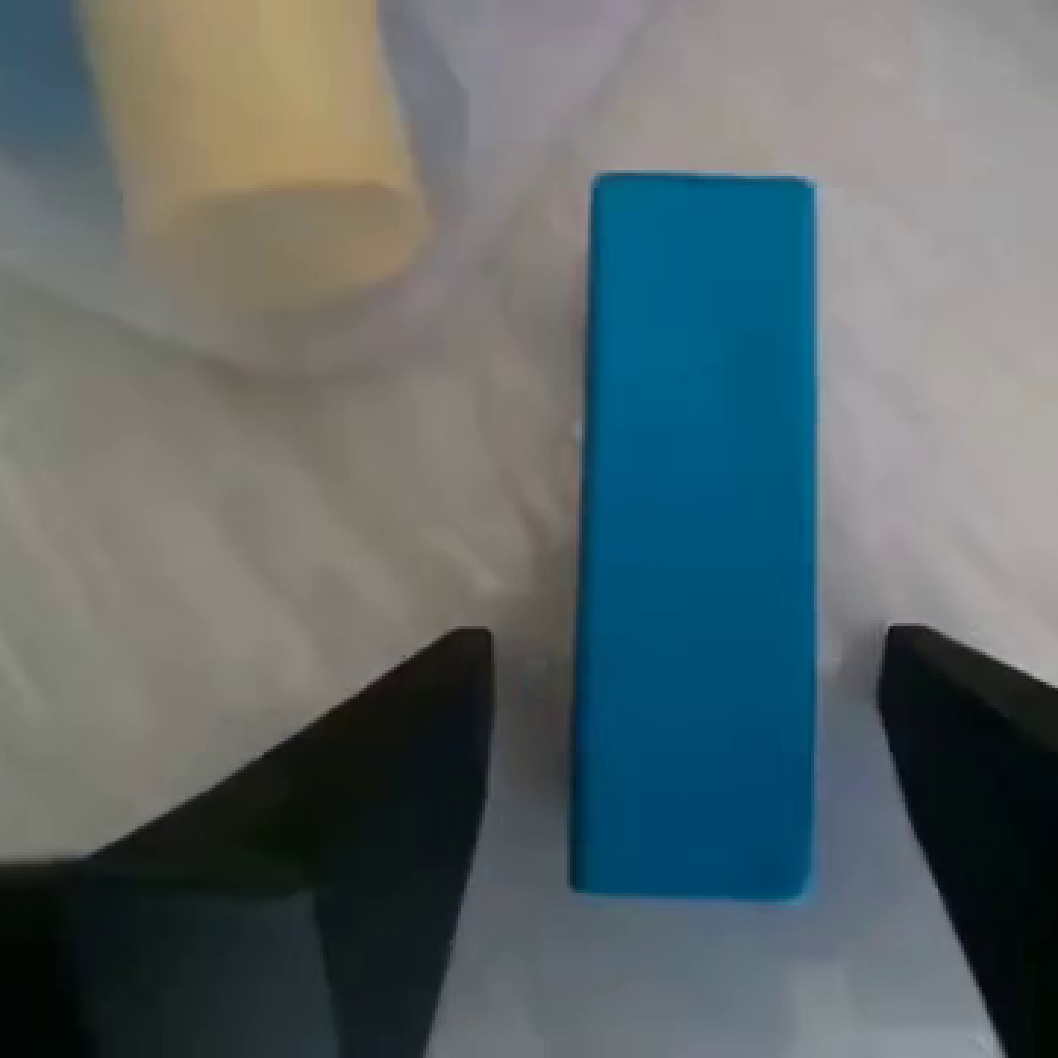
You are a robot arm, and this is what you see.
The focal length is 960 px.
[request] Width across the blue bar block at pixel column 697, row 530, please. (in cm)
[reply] Approx. 2.2 centimetres
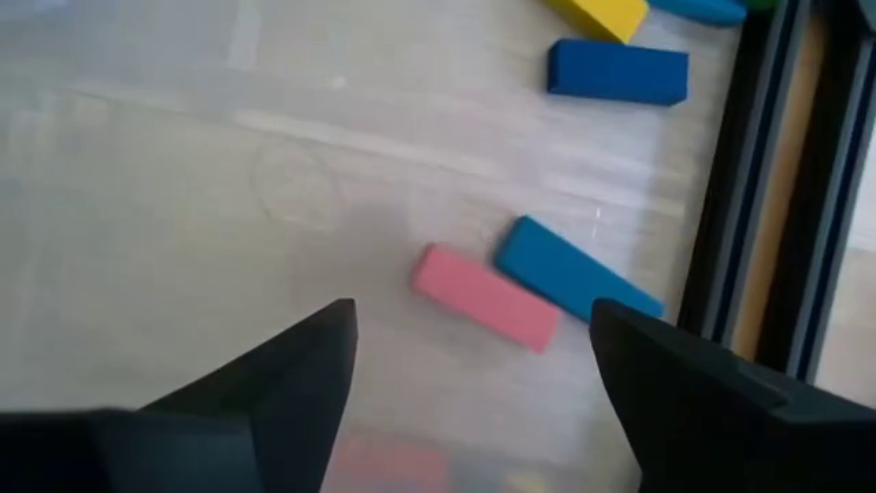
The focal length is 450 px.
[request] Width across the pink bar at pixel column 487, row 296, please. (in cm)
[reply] Approx. 2.6 centimetres
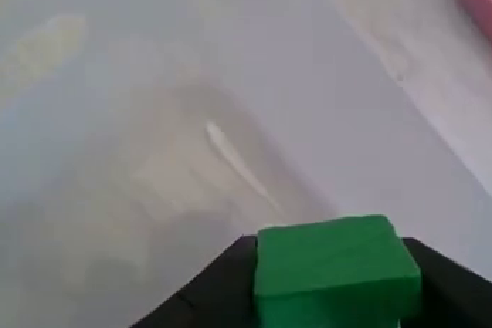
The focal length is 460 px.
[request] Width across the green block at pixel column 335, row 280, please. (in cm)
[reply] Approx. 2.9 centimetres
